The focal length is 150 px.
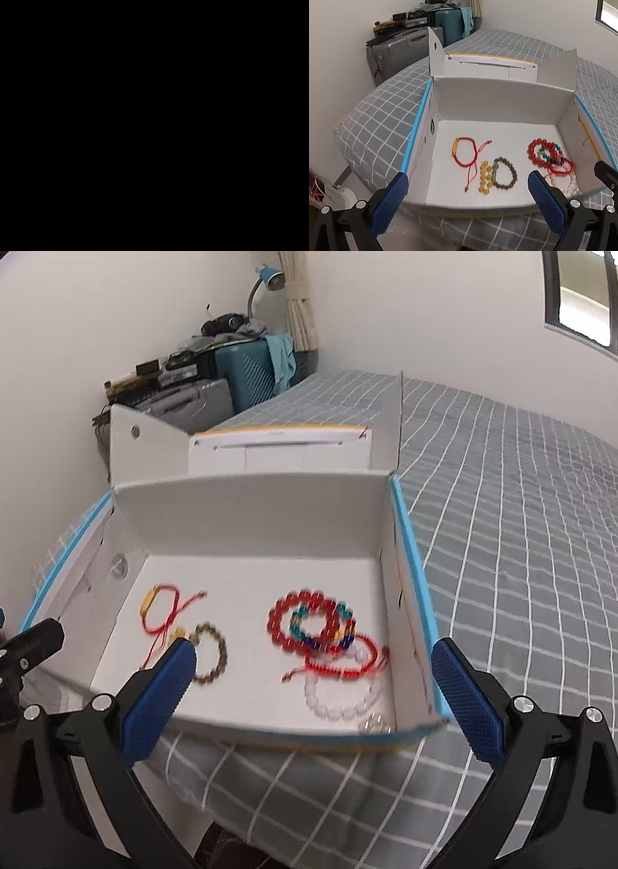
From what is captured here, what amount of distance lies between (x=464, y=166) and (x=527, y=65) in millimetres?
429

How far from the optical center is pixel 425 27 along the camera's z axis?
767mm

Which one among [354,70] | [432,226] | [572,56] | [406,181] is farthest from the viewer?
[354,70]

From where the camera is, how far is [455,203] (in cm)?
22.8

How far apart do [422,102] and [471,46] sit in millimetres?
776

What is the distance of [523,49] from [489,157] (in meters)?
0.88

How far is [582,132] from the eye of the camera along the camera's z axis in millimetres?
250

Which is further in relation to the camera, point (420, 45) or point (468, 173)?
point (420, 45)

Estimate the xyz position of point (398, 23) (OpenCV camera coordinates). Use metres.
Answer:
(-0.380, -0.598, 0.659)

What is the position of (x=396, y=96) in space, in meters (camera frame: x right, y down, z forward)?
(-0.207, -0.091, 0.422)

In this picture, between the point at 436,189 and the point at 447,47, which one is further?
the point at 447,47

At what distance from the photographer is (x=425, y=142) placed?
240 millimetres

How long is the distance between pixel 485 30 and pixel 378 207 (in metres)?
1.30

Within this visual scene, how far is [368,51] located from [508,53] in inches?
31.83

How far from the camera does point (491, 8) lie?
3.206 ft

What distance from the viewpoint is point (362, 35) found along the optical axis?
573 mm

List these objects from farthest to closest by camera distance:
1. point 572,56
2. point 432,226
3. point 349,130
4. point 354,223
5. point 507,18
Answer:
point 507,18 > point 349,130 > point 572,56 > point 432,226 > point 354,223

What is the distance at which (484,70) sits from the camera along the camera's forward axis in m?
0.48

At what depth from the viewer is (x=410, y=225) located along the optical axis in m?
0.64

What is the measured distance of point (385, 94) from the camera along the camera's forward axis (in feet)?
1.40

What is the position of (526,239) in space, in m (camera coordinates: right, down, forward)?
(0.105, 0.192, 0.181)

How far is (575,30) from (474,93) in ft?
3.89

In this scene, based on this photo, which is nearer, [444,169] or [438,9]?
[444,169]
